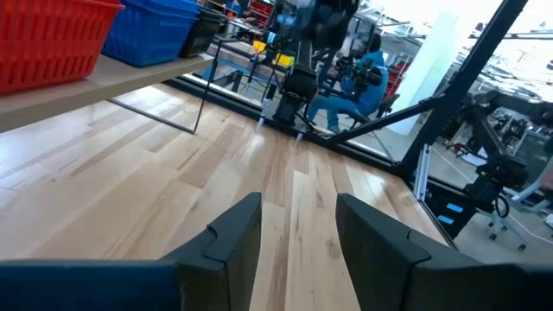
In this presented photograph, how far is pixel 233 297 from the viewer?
0.207ft

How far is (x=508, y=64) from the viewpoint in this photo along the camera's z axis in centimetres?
370.3

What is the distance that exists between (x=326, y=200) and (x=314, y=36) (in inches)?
12.81

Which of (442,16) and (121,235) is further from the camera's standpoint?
(442,16)

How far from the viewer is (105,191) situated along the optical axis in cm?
32.3

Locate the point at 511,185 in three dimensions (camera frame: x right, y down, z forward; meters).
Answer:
(0.636, 0.074, 0.757)

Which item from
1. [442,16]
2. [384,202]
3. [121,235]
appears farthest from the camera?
[442,16]

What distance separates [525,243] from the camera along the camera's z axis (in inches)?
123.91

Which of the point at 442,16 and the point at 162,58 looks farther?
the point at 442,16

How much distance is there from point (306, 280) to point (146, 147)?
12.13 inches

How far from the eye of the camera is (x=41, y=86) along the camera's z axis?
0.560 ft

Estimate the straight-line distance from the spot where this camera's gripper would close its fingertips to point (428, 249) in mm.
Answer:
52

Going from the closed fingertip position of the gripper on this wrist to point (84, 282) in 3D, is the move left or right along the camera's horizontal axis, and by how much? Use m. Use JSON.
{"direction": "left", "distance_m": 0.034}

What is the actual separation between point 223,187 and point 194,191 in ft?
0.16

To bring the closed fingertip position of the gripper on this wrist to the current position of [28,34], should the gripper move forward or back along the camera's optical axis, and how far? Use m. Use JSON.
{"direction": "forward", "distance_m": 0.036}

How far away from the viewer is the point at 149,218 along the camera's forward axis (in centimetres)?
31.2

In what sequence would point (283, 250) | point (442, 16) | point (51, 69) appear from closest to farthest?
point (51, 69) < point (283, 250) < point (442, 16)

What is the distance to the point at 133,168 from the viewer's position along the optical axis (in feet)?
1.25

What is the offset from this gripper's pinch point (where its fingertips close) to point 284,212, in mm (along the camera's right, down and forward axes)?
(-1, 64, 314)

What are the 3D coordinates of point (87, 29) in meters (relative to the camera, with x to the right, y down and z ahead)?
(-0.125, -0.084, 0.181)

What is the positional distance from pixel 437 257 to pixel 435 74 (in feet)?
14.59

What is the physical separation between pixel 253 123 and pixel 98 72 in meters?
0.51

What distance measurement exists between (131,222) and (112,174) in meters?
0.09

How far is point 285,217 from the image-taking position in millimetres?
414

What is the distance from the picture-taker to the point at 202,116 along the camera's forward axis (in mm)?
638

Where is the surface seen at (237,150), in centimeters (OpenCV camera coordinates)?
(-8.1, -1.5, 55.0)

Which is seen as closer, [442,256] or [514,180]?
[442,256]
